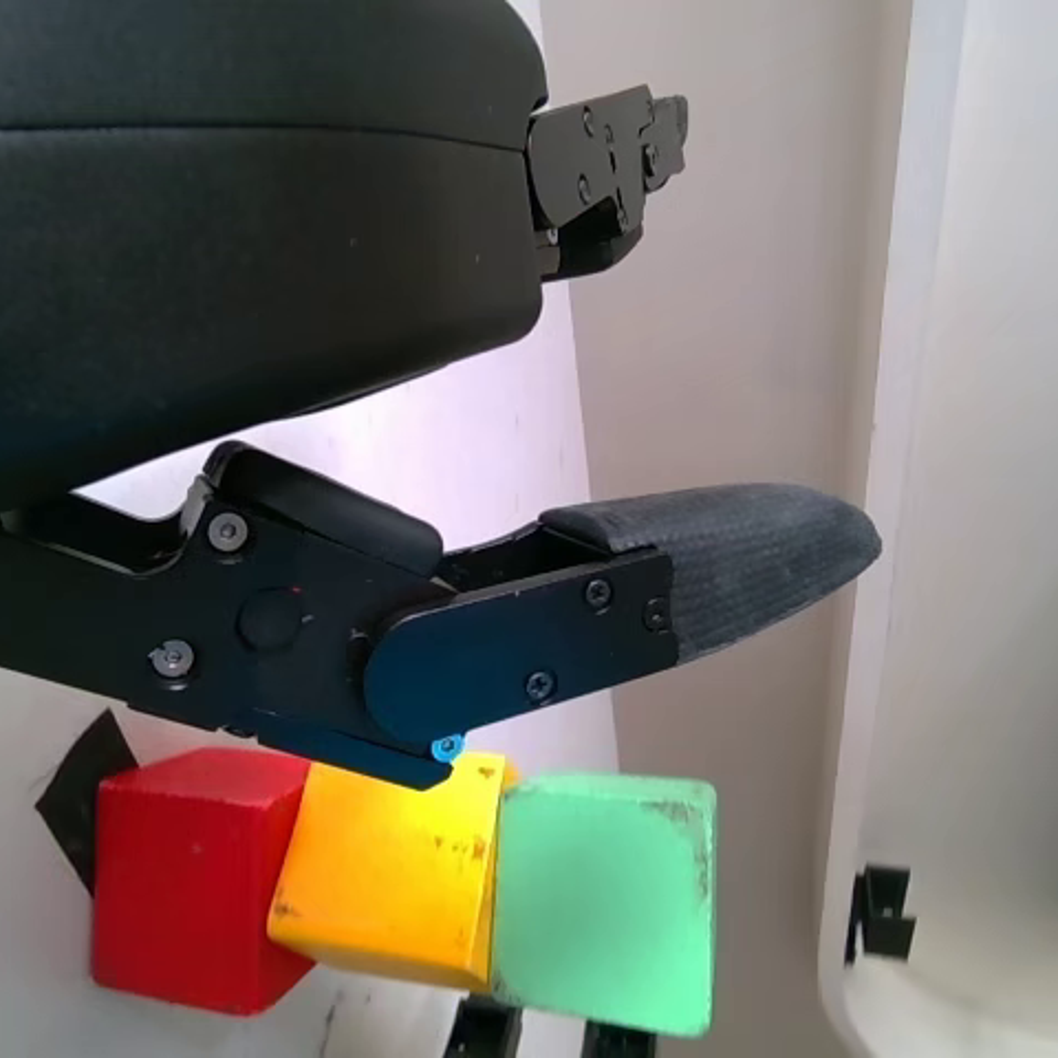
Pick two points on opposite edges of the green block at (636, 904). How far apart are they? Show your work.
Actual span ≈ 4.7 cm
Opposite edges: (497, 896), (713, 909)
Span in pixels = √((713 − 497)² + (909 − 896)²) = 216 px
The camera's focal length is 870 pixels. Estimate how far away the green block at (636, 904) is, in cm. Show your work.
Depth = focal length × actual span / span in pixels = 870 × 4.7 / 216 = 18.9 cm
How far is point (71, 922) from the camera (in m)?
0.188
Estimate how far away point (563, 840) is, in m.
0.194
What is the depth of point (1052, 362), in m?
0.568
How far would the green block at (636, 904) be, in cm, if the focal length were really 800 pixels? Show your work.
Depth = focal length × actual span / span in pixels = 800 × 4.7 / 216 = 17.4 cm
